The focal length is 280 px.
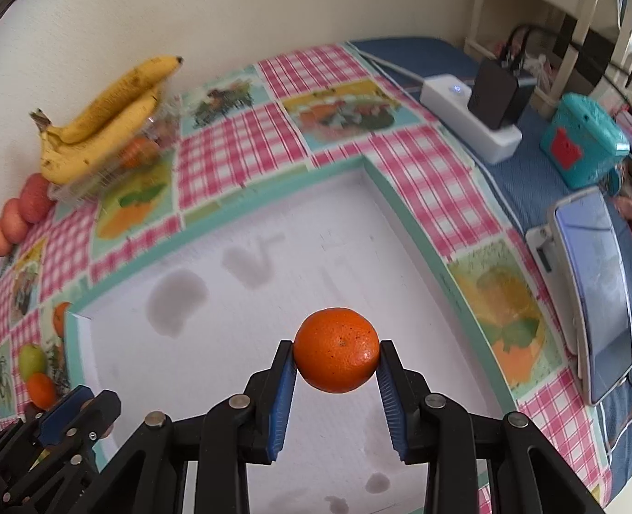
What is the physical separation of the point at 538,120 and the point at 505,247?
237mm

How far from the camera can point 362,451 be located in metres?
0.143

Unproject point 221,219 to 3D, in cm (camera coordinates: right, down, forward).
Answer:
(-6.9, -2.8, 19.6)

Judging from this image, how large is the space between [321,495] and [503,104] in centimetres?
33.1

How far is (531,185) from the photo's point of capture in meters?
0.208

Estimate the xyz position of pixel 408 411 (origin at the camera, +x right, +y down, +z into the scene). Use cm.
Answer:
(2.6, 4.4, 7.0)

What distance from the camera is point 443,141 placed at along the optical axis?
229 millimetres

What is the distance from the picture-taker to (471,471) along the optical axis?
0.140 ft

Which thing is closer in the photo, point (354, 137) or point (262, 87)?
point (354, 137)

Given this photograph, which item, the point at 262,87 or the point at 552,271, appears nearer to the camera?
the point at 552,271

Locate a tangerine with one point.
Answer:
(337, 349)

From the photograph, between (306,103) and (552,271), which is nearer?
(552,271)

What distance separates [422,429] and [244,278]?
6.38 inches

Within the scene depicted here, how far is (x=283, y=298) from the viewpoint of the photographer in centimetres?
19.1

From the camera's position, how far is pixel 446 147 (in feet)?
0.743

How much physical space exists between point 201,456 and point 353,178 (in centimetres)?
20.3

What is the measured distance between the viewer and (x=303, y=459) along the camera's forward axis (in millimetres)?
145

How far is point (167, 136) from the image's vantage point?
0.273 metres
